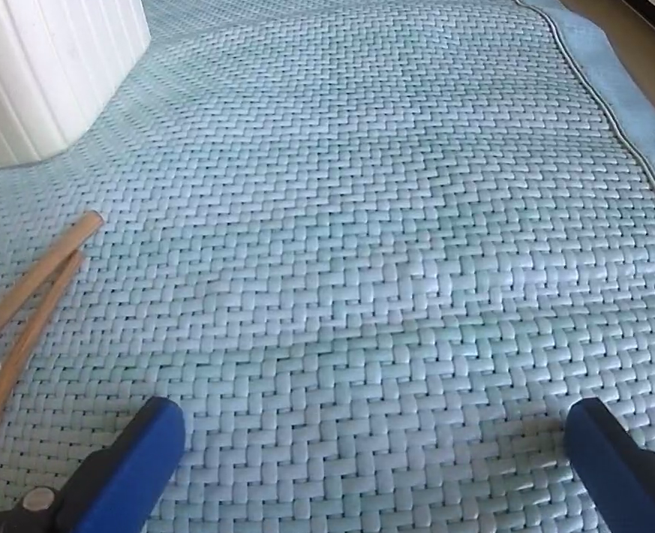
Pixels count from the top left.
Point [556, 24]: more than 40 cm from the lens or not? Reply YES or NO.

NO

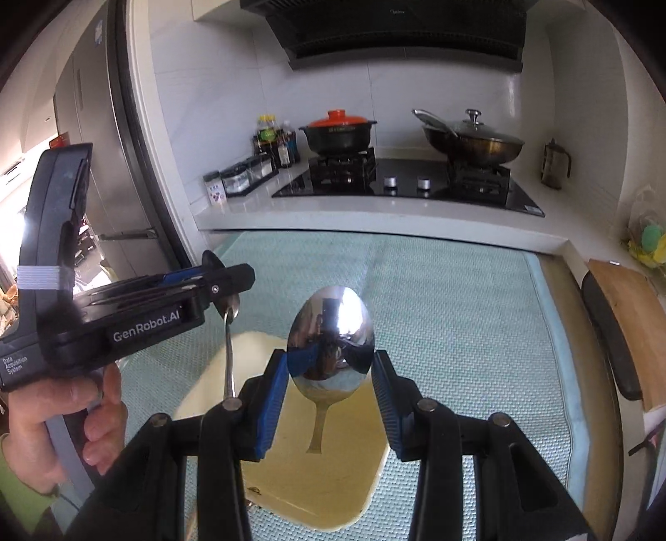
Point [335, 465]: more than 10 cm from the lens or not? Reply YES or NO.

YES

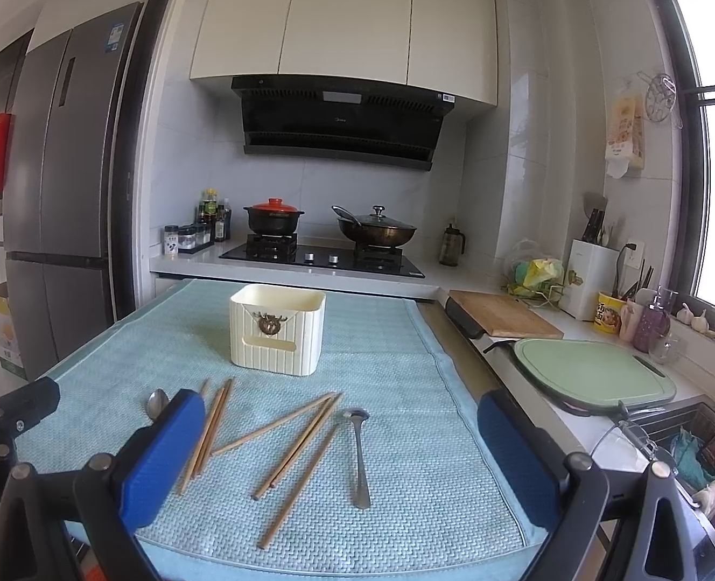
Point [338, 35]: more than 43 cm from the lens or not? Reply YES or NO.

YES

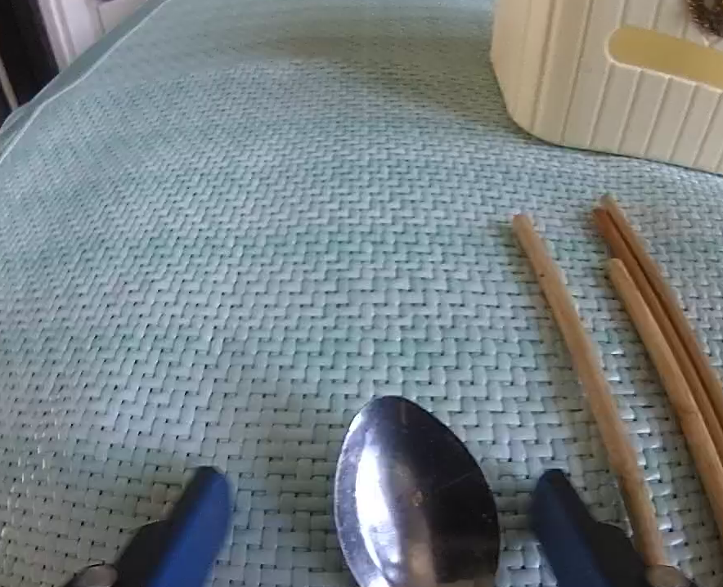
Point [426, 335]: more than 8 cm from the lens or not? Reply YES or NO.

YES

